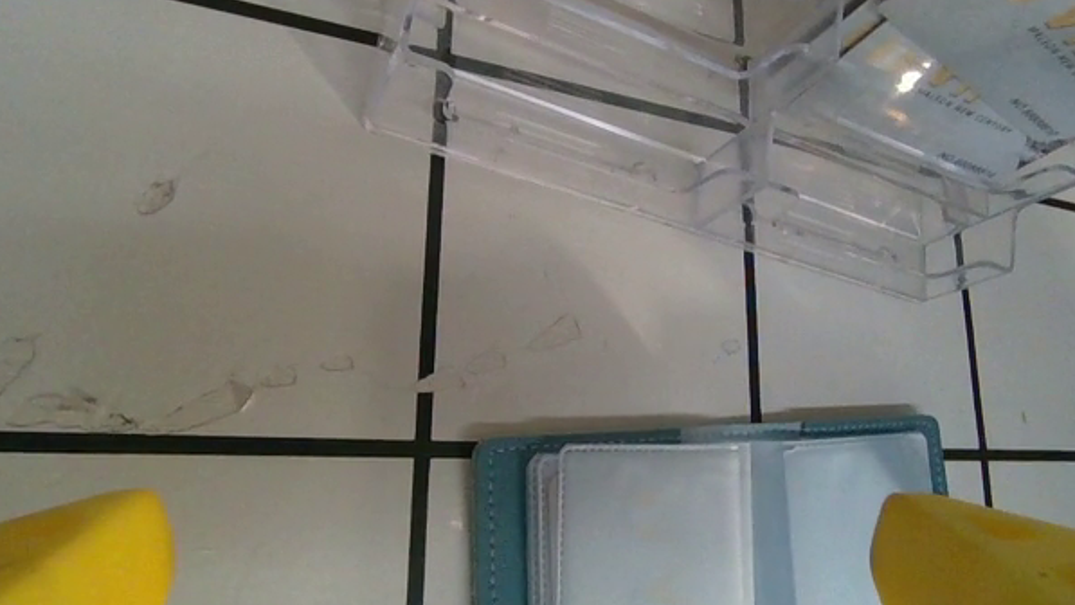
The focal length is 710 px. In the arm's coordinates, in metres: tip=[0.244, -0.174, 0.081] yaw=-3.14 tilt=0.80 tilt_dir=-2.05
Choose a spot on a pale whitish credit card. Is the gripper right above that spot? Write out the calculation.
Pale whitish credit card: at (1007, 22)
Going straight down, the gripper lands at: (375, 488)
Error right in the picture ≈ 0.130 m
Error up in the picture ≈ 0.108 m
Picture right, in the arm's axes = (cos(yaw), sin(yaw)) = (cos(-3.14), sin(-3.14)) = (-1.000, -0.002)
Picture up, in the arm's axes = (-sin(yaw), cos(yaw)) = (0.002, -1.000)
Move = error right × picture right + error up × picture up = 0.130 × (-1.000, -0.002) + 0.108 × (0.002, -1.000) = (-0.130, -0.108) m
Goal = tip + move = (0.244, -0.174) + (-0.130, -0.108) = (0.114, -0.282) m
Distance to move = √((-0.130)² + (-0.108)²) = 0.169 m
Lined up (within 0.02 m)? 0.169 ≥ 0.02, so no
